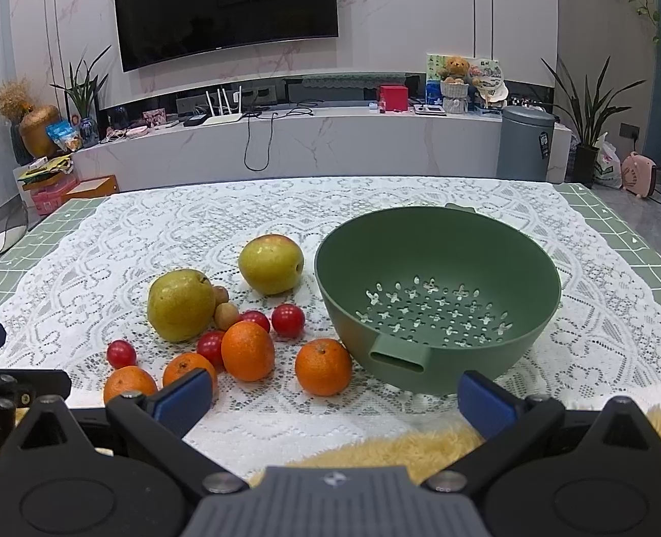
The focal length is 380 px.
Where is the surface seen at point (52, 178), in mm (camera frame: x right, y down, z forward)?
(-1666, -553, 1801)

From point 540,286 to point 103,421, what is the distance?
0.312 metres

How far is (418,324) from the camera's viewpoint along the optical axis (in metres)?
0.348

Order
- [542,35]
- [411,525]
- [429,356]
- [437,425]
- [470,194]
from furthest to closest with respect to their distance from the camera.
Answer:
[542,35] > [470,194] > [437,425] > [429,356] > [411,525]

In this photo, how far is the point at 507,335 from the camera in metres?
0.316

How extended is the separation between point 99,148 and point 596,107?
108.89 inches

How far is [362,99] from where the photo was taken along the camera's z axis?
1.928 metres

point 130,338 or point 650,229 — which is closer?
point 130,338

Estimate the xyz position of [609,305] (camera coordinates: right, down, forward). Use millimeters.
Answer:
(313, 38, 344)

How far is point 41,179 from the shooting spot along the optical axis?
5.864 ft

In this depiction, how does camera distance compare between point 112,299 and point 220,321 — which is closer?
point 220,321

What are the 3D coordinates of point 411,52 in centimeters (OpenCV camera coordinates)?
(41.3, -112.0, 171.9)

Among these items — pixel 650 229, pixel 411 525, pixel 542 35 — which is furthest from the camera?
pixel 542 35

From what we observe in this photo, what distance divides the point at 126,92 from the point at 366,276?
2.274 meters

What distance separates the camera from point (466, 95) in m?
1.717

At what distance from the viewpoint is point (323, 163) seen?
6.021 feet

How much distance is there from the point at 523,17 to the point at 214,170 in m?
1.860

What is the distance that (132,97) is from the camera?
1928 mm

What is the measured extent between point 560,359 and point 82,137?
2.483 m

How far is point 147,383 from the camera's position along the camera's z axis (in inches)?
10.33

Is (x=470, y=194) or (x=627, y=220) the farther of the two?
(x=627, y=220)

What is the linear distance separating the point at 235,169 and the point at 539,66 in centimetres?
175.1

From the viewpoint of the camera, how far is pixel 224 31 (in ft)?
5.379
